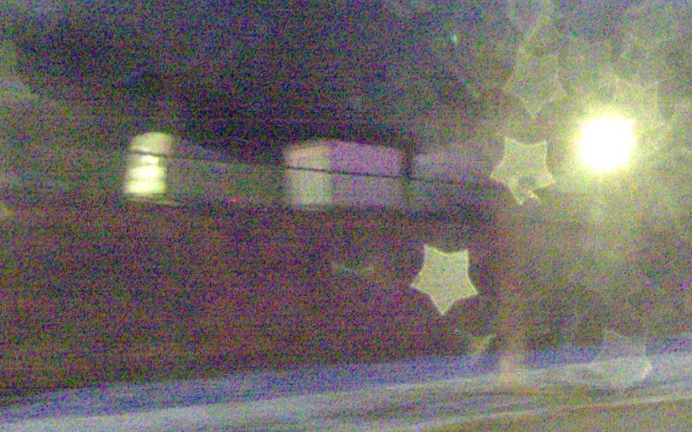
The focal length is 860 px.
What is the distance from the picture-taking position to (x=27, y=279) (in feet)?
54.0

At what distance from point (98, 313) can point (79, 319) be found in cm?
37

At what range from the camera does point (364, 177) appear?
88.3 ft

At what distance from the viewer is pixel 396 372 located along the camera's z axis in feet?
50.0

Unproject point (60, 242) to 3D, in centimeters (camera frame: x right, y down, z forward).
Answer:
(-509, 50, 1696)

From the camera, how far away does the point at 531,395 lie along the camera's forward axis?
10.3 m

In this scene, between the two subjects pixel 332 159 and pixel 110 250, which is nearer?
pixel 110 250

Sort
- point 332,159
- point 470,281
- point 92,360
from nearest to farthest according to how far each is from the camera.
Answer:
point 92,360 < point 470,281 < point 332,159

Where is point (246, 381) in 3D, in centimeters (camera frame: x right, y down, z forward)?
(-159, 265, 1469)

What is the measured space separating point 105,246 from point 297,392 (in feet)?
21.7

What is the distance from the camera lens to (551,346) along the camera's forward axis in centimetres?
2104

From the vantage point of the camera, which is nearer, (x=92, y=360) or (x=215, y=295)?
(x=92, y=360)

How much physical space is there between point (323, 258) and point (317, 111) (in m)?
20.1

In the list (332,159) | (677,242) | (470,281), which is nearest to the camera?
(470,281)

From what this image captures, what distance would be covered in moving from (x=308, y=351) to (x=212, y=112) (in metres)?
17.0

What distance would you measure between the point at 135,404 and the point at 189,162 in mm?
12407

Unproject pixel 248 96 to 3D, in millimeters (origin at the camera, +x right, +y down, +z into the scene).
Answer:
(-4278, -5272, 41531)

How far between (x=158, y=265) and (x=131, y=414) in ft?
26.1

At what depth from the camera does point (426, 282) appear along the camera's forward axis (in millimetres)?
23241

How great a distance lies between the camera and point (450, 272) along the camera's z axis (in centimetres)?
2399

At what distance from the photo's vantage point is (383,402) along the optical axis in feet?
34.9

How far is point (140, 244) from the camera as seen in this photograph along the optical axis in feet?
59.3

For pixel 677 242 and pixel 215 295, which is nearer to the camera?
pixel 215 295
